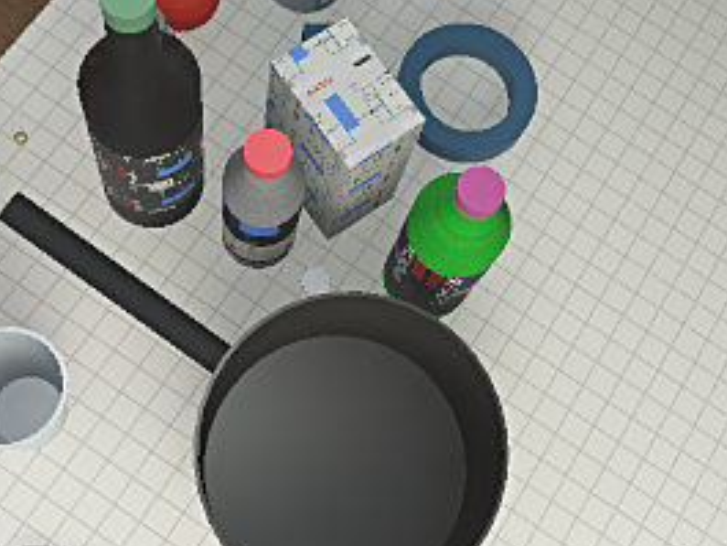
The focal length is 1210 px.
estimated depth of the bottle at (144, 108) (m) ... 0.716
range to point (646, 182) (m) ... 0.970
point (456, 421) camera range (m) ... 0.898
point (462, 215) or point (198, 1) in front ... point (462, 215)
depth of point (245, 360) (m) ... 0.851
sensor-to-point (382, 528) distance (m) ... 0.873
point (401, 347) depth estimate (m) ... 0.889
